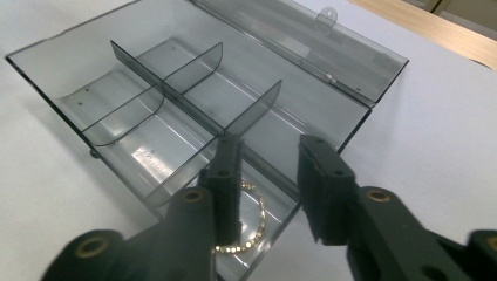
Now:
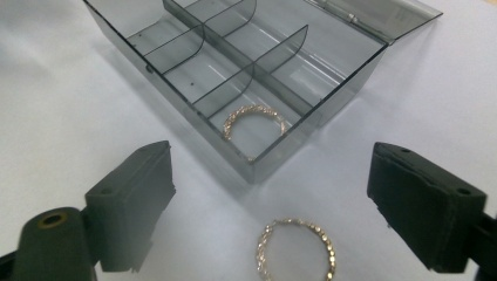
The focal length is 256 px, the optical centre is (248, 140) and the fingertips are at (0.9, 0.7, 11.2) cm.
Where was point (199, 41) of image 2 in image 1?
[160, 98]
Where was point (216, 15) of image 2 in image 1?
[179, 70]
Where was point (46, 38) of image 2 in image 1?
out of view
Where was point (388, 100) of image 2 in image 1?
[370, 158]
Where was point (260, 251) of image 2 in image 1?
out of view
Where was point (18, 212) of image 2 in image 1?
out of view
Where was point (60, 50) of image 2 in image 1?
out of view
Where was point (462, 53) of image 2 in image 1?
[432, 101]
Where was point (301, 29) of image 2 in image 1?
[275, 85]
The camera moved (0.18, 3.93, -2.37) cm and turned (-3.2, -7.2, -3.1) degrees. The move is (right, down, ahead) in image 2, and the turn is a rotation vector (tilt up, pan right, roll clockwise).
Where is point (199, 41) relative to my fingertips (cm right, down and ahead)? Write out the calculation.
In image 1: (160, 98)
Lens distortion: small
With the camera's turn undone = (160, 98) rotated by (3.2, 7.2, 3.1) degrees = (197, 81)
Disparity in y = 81 − 41 = 40 px
Pixels from centre = 81 − 140 = -59 px
Depth = (focal length × move down − pixels from centre × move ahead) ÷ disparity = (256 × 3.93 − (-59) × (-2.37)) ÷ 40 = (1006.08 − 139.83) ÷ 40 = 866.25 ÷ 40 = 21.7 cm
Right of the camera = (x − centre x) × depth ÷ focal length = (199 − 248) × 21.7 ÷ 256 = -4.2 cm
Down from the camera = (y − centre y) × depth ÷ focal length = (41 − 140) × 21.7 ÷ 256 = -8.4 cm
Offset = (right, down, depth) − fingertips = (-4.2, -8.4, 21.7) − (0.9, 0.7, 11.2) = (-5.1, -9.1, 10.5) cm
Between the fingers? no
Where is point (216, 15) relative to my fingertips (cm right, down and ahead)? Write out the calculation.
In image 1: (179, 70)
Lens distortion: small
With the camera's turn undone = (179, 70) rotated by (3.2, 7.2, 3.1) degrees = (216, 54)
Disparity in y = 54 − 15 = 39 px
Pixels from centre = 54 − 140 = -86 px
Depth = (focal length × move down − pixels from centre × move ahead) ÷ disparity = (256 × 3.93 − (-86) × (-2.37)) ÷ 39 = (1006.08 − 203.82) ÷ 39 = 802.26 ÷ 39 = 20.6 cm
Right of the camera = (x − centre x) × depth ÷ focal length = (216 − 248) × 20.6 ÷ 256 = -2.6 cm
Down from the camera = (y − centre y) × depth ÷ focal length = (15 − 140) × 20.6 ÷ 256 = -10.1 cm
Offset = (right, down, depth) − fingertips = (-2.6, -10.1, 20.6) − (0.9, 0.7, 11.2) = (-3.5, -10.8, 9.4) cm
Between the fingers? no
